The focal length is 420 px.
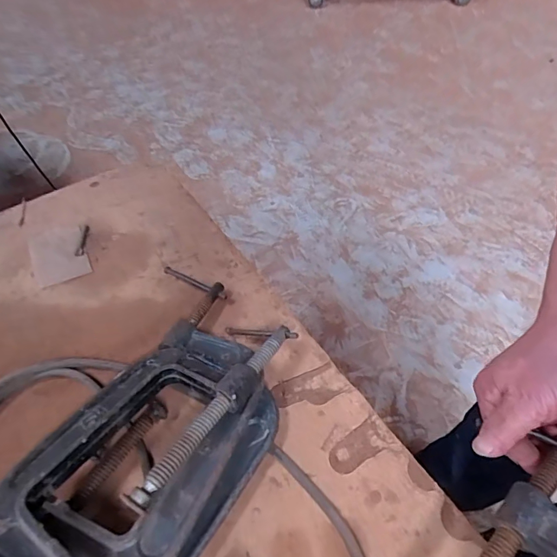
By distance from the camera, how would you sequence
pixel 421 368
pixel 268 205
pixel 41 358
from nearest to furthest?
pixel 41 358 → pixel 421 368 → pixel 268 205

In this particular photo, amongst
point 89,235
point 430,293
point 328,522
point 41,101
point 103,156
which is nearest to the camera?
point 328,522

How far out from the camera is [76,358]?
0.406 metres

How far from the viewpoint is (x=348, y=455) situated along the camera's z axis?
364 millimetres

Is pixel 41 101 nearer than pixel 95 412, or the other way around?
pixel 95 412

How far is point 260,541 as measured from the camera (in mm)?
322

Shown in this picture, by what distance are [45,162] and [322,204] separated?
1.153 metres

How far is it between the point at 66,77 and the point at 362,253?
1.769 m

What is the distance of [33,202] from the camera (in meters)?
0.562

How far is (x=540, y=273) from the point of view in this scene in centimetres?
146.1

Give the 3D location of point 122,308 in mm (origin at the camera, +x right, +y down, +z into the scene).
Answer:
(-171, 32, 459)

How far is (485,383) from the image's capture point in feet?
1.112

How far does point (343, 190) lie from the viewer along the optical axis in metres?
1.710

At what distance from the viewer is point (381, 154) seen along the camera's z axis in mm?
1859

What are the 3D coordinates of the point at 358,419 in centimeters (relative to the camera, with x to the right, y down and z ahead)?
(7.2, 12.7, 38.0)

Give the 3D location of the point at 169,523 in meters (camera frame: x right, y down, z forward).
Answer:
(-0.075, 0.169, 0.290)

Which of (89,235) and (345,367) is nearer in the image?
(89,235)

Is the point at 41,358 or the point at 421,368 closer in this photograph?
the point at 41,358

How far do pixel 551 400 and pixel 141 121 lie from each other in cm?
203.2

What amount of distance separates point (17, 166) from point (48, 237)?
1507mm

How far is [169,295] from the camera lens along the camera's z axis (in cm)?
47.1

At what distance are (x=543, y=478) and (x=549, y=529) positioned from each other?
3.4cm

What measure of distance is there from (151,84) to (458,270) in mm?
1765
